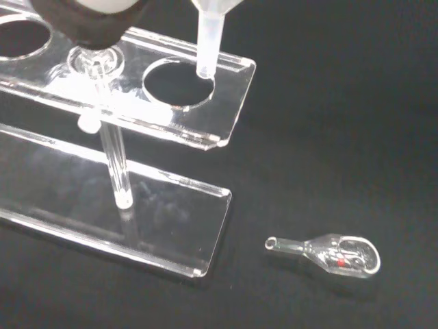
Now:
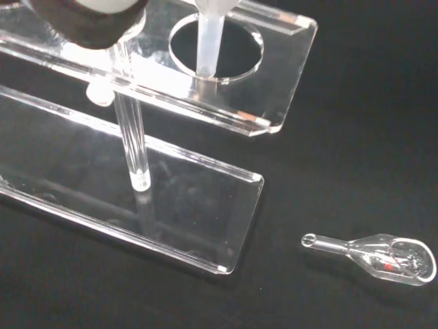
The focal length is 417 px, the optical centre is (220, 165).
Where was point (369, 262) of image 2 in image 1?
[323, 260]
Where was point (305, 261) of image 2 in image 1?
[269, 262]
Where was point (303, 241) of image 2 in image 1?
[266, 244]
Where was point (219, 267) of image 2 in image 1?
[194, 271]
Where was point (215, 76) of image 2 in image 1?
[178, 105]
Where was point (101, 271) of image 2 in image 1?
[91, 279]
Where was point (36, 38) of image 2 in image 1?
[39, 82]
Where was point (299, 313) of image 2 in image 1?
[265, 306]
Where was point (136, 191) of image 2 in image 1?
[120, 209]
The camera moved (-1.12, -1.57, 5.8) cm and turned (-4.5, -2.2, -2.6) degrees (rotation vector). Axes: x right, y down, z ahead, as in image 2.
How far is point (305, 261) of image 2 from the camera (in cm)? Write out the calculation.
In image 1: (269, 262)
Lens distortion: small
Without the rotation = (269, 262) rotated by (4.5, 2.2, 2.6) degrees = (281, 231)
Disparity in y = 231 - 261 = -30 px
Pixels from centre = 231 - 165 = 66 px
Depth = (focal length · move down - pixels from centre · move ahead) / disparity = (417 · (-1.57) - 66 · 5.8) / (-30) = (-654.69 - 382.8) / (-30) = -1037.49 / (-30) = 34.6 cm
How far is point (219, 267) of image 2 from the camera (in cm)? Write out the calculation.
In image 1: (194, 271)
Lens distortion: small
Without the rotation = (194, 271) rotated by (4.5, 2.2, 2.6) degrees = (206, 236)
Disparity in y = 236 - 267 = -31 px
Pixels from centre = 236 - 165 = 71 px
Depth = (focal length · move down - pixels from centre · move ahead) / disparity = (417 · (-1.57) - 71 · 5.8) / (-31) = (-654.69 - 411.8) / (-31) = -1066.49 / (-31) = 34.4 cm
